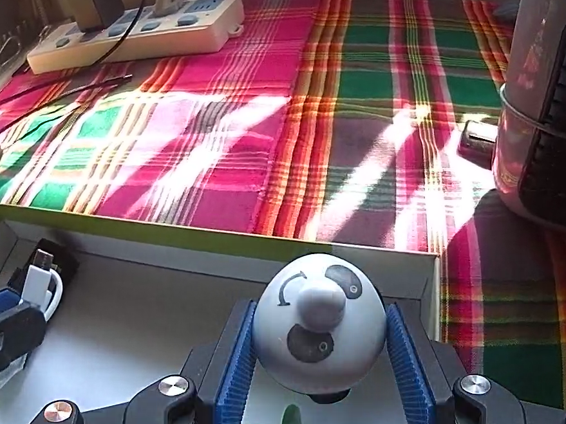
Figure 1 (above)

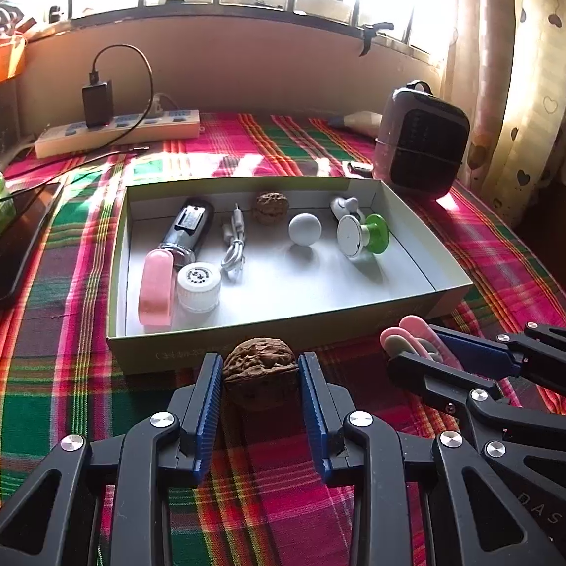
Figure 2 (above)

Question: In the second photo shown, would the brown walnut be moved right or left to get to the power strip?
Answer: Left.

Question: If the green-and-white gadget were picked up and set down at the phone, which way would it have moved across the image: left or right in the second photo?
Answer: Left.

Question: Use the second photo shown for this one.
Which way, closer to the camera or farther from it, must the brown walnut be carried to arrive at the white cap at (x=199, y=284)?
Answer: Farther.

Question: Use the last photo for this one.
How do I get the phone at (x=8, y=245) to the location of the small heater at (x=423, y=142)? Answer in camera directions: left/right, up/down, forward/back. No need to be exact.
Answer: 41 cm right, 13 cm up, 8 cm forward.

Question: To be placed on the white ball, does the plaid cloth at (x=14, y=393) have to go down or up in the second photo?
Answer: Up.

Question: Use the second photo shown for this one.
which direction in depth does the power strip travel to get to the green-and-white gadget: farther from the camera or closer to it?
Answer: Closer.

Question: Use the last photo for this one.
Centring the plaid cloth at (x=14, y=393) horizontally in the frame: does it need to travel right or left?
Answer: Right.

